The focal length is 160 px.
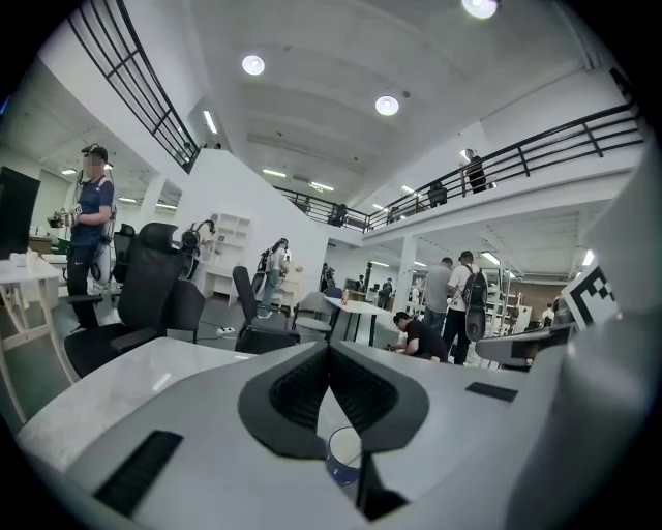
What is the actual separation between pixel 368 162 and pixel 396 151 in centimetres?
128.5

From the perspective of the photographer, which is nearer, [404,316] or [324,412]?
[324,412]

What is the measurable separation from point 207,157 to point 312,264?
3683mm

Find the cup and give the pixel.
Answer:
(345, 461)

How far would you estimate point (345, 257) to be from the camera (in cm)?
521.8

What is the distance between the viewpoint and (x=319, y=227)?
3412 millimetres

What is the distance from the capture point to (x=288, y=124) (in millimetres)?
3859

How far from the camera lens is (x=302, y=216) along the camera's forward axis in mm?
3299

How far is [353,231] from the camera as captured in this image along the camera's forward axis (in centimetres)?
484.7

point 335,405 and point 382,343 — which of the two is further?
point 382,343

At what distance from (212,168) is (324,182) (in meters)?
4.675

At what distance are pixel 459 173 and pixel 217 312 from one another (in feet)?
16.594

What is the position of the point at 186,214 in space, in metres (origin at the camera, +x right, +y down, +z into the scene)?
(-3.120, -1.195, 2.668)

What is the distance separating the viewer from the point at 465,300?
1467 millimetres

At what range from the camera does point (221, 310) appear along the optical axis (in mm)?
2385

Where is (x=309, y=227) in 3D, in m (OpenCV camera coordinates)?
(-0.391, -0.910, 3.350)

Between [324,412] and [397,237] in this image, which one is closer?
[324,412]

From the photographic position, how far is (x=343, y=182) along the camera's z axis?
20.210 feet
